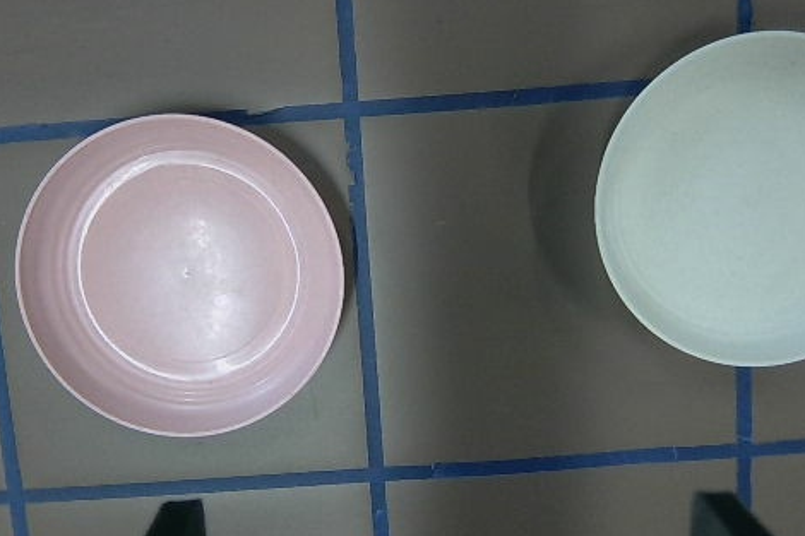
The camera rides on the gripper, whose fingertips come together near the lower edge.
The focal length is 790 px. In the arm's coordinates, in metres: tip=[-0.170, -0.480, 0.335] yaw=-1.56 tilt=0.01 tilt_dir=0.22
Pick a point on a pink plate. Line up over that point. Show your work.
Pink plate: at (180, 274)
Spot straight below the gripper: (406, 262)
Error right in the picture ≈ -0.144 m
Error up in the picture ≈ -0.004 m
Picture right, in the arm's axes = (cos(yaw), sin(yaw)) = (cos(-1.56), sin(-1.56)) = (0.011, -1.000)
Picture up, in the arm's axes = (-sin(yaw), cos(yaw)) = (1.000, 0.011)
Move = error right × picture right + error up × picture up = -0.144 × (0.011, -1.000) + (-0.004) × (1.000, 0.011) = (-0.006, 0.144) m
Target = tip + move = (-0.170, -0.480) + (-0.006, 0.144) = (-0.176, -0.336) m
Length of the move = √((-0.006)² + 0.144²) = 0.144 m
Already lined up (within 0.02 m)? 0.144 ≥ 0.02, so no
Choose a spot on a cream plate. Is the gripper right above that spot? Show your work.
Cream plate: at (757, 197)
Spot straight below the gripper: (406, 262)
Error right in the picture ≈ 0.217 m
Error up in the picture ≈ 0.039 m
Picture right, in the arm's axes = (cos(yaw), sin(yaw)) = (cos(-1.56), sin(-1.56)) = (0.011, -1.000)
Picture up, in the arm's axes = (-sin(yaw), cos(yaw)) = (1.000, 0.011)
Move = error right × picture right + error up × picture up = 0.217 × (0.011, -1.000) + 0.039 × (1.000, 0.011) = (0.041, -0.217) m
Target = tip + move = (-0.170, -0.480) + (0.041, -0.217) = (-0.129, -0.697) m
Length of the move = √(0.041² + (-0.217)²) = 0.221 m
Lined up (within 0.02 m)? 0.221 ≥ 0.02, so no
